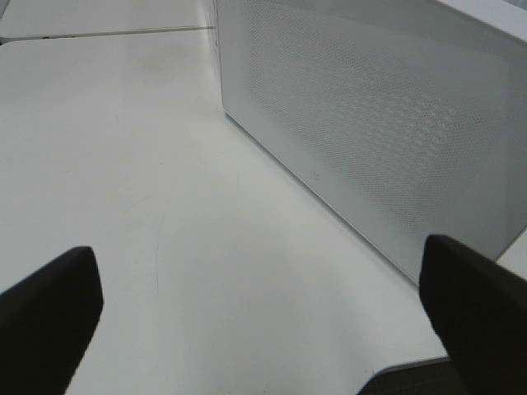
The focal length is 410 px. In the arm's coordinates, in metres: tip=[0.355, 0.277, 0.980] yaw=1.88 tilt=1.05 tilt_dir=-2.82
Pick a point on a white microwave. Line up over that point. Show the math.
White microwave: at (389, 102)
Going straight down, the gripper lands: below the picture
Offset right in the picture ≈ 0.090 m
Offset up in the picture ≈ 0.173 m
Picture right, in the arm's axes = (cos(yaw), sin(yaw)) = (cos(1.88), sin(1.88)) = (-0.304, 0.953)
Picture up, in the arm's axes = (-sin(yaw), cos(yaw)) = (-0.953, -0.304)
Move = offset right × picture right + offset up × picture up = 0.090 × (-0.304, 0.953) + 0.173 × (-0.953, -0.304) = (-0.192, 0.033) m
Goal = tip + move = (0.355, 0.277) + (-0.192, 0.033) = (0.163, 0.310) m
Length of the move = √((-0.192)² + 0.033²) = 0.195 m
Lined up before moving (within 0.02 m)? 0.195 ≥ 0.02, so no
